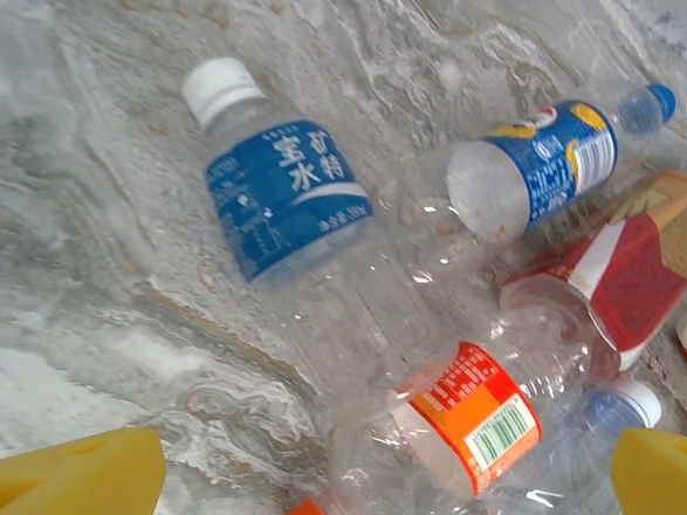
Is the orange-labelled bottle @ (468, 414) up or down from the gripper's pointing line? Down
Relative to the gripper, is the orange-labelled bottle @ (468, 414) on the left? No
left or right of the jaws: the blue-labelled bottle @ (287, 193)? Left
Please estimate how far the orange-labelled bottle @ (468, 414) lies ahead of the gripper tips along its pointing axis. About 79 mm
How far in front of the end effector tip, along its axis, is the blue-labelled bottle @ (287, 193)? About 100 mm
